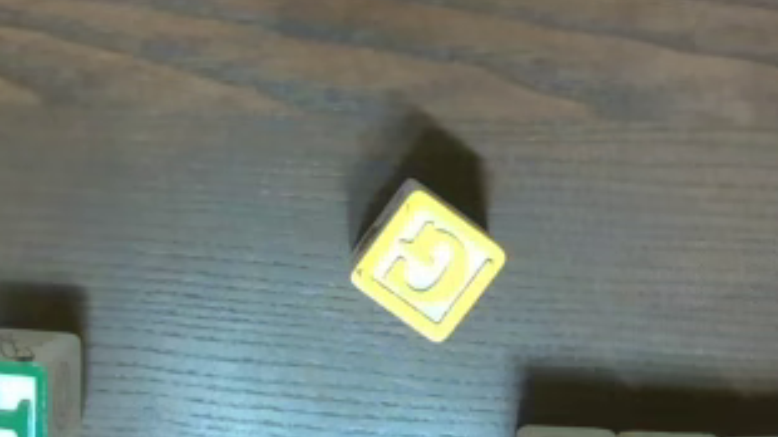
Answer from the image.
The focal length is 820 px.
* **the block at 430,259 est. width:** 3.3 cm
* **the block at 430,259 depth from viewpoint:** 21.2 cm
